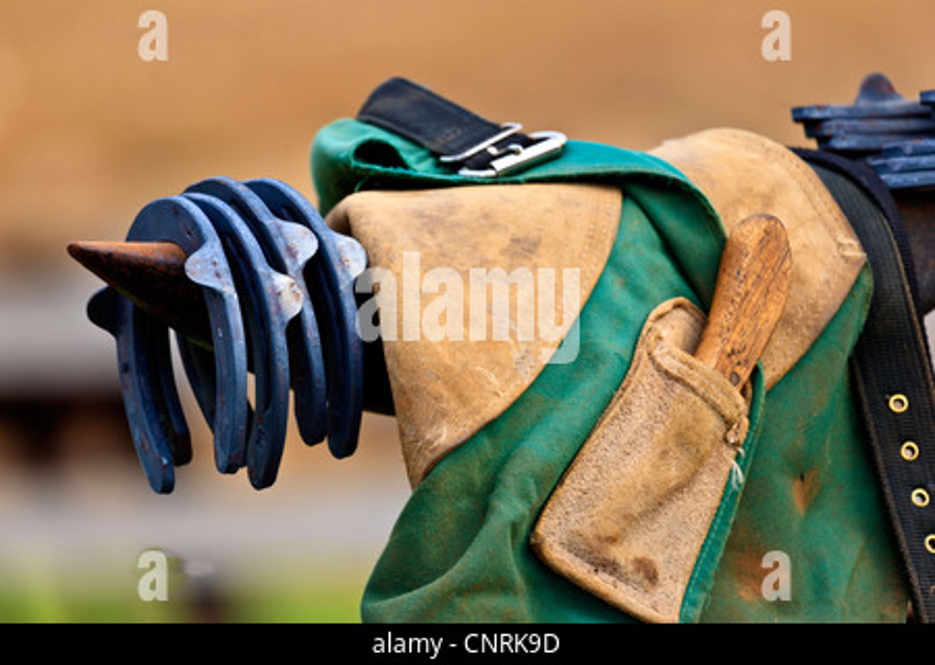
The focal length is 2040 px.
What is the distance between the metal buckle at column 510, row 152 and the black leather strap at column 439, row 125, measured point to point, in centimetres? Return JSON.
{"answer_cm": 5}
Depth of the metal buckle at column 510, row 152 from the viewer, in centimetres? Return JSON.
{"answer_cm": 105}
camera to the black leather strap at column 439, row 125 distance pls
Answer in centimetres. Return JSON.
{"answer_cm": 107}
How far would I have to move to get from the surface at column 869, row 393 to the blue horseshoe at column 260, row 331 in a straight line, in centimetres? Return JSON.
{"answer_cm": 34}
Quick one: depth of the blue horseshoe at column 260, row 331, in centimetres? Return JSON.
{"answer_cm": 93}
